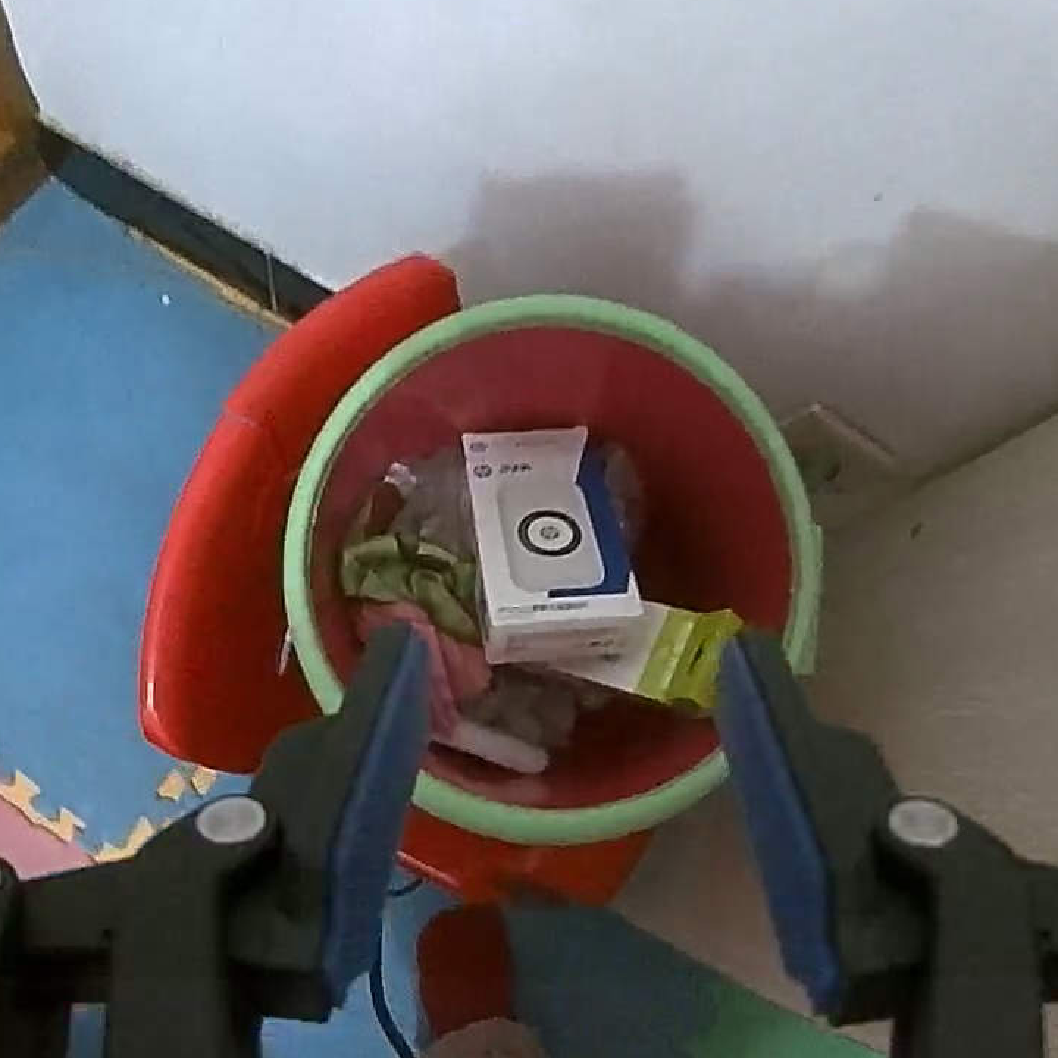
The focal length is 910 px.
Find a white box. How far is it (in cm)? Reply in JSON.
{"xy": [559, 591], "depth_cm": 42.1}
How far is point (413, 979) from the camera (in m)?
0.704
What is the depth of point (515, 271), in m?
0.634
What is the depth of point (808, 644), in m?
0.389
